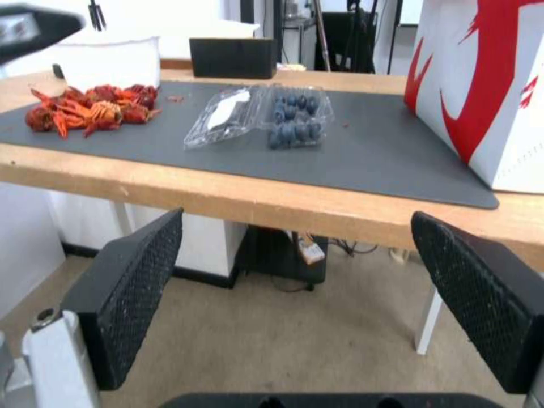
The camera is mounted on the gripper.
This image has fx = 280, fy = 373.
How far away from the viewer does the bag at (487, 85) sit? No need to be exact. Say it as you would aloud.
Twenty-nine centimetres.

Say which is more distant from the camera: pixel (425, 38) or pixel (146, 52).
Pixel (146, 52).

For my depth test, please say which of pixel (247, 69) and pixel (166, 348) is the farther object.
Pixel (166, 348).

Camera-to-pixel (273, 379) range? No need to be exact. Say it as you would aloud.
Ninety-eight centimetres.

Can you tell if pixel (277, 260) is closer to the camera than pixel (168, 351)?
No.

